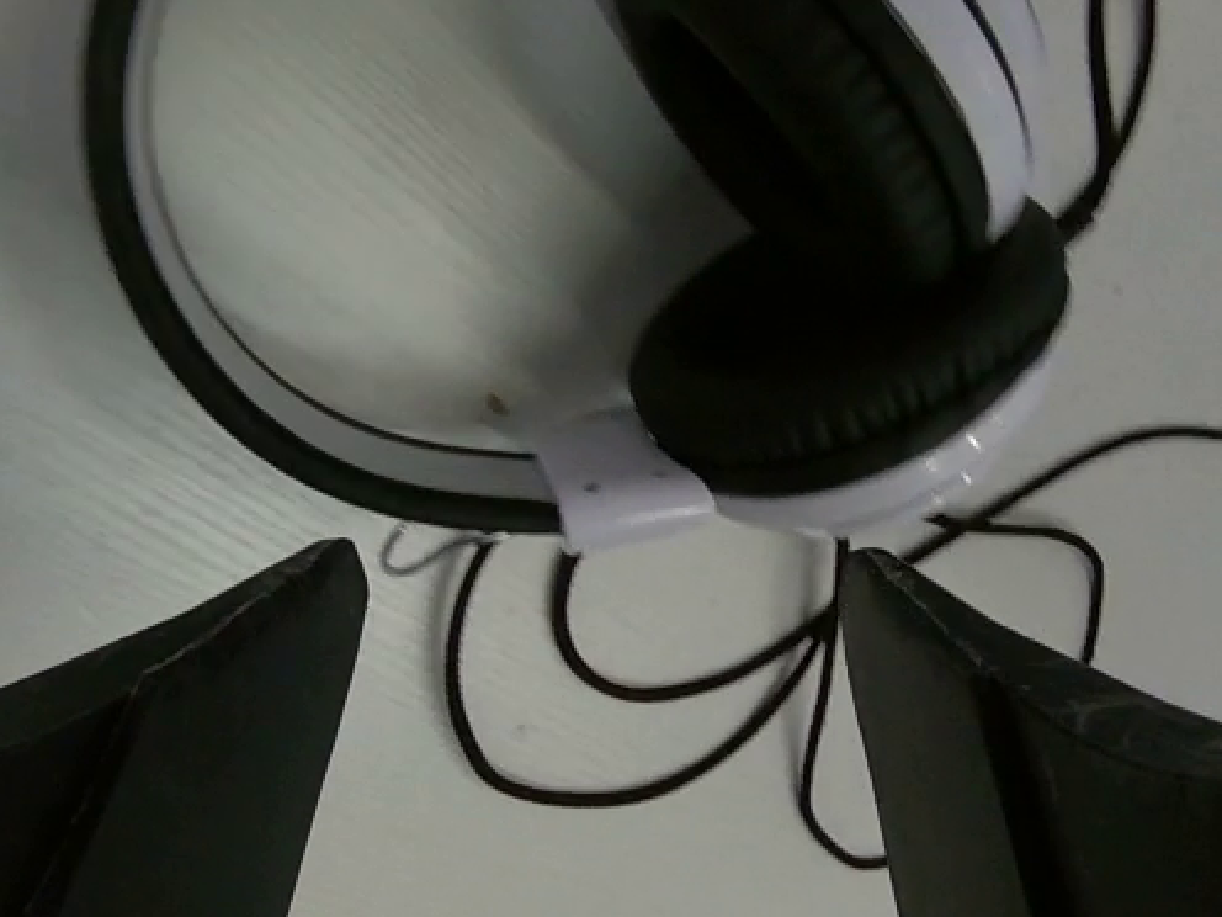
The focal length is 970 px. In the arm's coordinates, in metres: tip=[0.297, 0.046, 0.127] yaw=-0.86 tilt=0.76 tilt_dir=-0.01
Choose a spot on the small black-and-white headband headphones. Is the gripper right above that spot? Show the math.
Small black-and-white headband headphones: at (829, 28)
Going straight down, the gripper lands at: (377, 402)
Error right in the image ≈ 0.059 m
Error up in the image ≈ 0.081 m
Image right, in the arm's axes = (cos(yaw), sin(yaw)) = (cos(-0.86), sin(-0.86)) = (0.652, -0.758)
Image up, in the arm's axes = (-sin(yaw), cos(yaw)) = (0.758, 0.652)
Move = error right * image right + error up * image up = 0.059 * (0.652, -0.758) + 0.081 * (0.758, 0.652) = (0.100, 0.008) m
Target = tip + move = (0.297, 0.046) + (0.100, 0.008) = (0.397, 0.054) m
Distance to move = sqrt(0.100^2 + 0.008^2) = 0.100 m
Lined up (within 0.02 m)? 0.100 >= 0.02, so no
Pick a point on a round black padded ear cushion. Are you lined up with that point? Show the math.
Round black padded ear cushion: at (789, 375)
Going straight down, the gripper lands at: (377, 402)
Error right in the image ≈ 0.067 m
Error up in the image ≈ 0.014 m
Image right, in the arm's axes = (cos(yaw), sin(yaw)) = (cos(-0.86), sin(-0.86)) = (0.652, -0.758)
Image up, in the arm's axes = (-sin(yaw), cos(yaw)) = (0.758, 0.652)
Move = error right * image right + error up * image up = 0.067 * (0.652, -0.758) + 0.014 * (0.758, 0.652) = (0.054, -0.042) m
Target = tip + move = (0.297, 0.046) + (0.054, -0.042) = (0.351, 0.004) m
Distance to move = sqrt(0.054^2 + (-0.042)^2) = 0.068 m
Lined up (within 0.02 m)? 0.068 >= 0.02, so no
